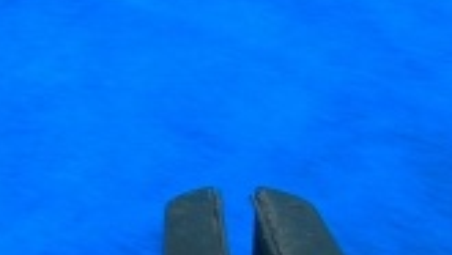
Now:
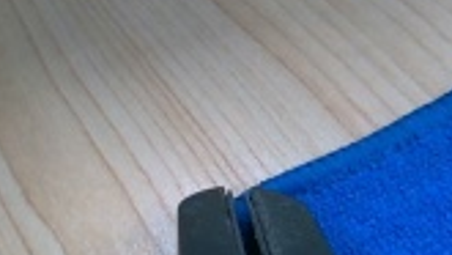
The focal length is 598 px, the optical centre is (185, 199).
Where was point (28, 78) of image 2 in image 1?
out of view
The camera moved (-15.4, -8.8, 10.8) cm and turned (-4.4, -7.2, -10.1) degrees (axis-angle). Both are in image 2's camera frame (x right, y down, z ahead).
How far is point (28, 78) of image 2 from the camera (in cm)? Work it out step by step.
Same point in image 1: out of view, so can't triangulate
Depth by eye ≈ 14.8 cm
